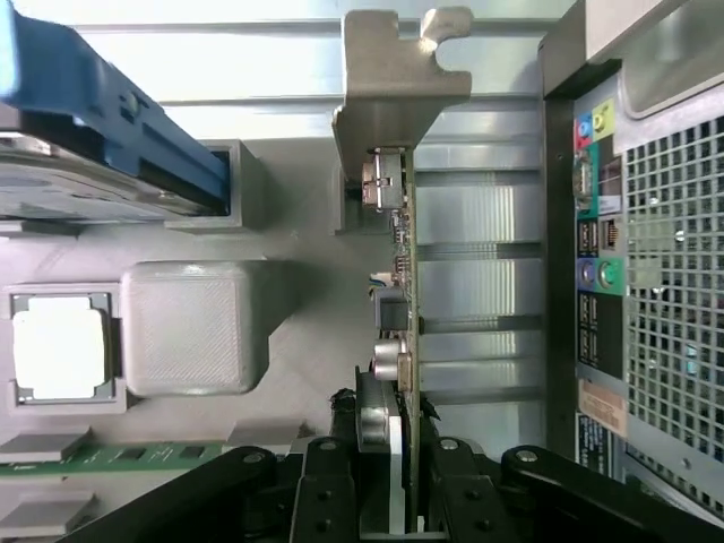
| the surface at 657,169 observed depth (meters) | 0.165 |
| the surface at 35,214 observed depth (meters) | 0.181 |
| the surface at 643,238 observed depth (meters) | 0.175 |
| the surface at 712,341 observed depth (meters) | 0.143 |
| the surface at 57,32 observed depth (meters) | 0.077 |
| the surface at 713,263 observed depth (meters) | 0.142 |
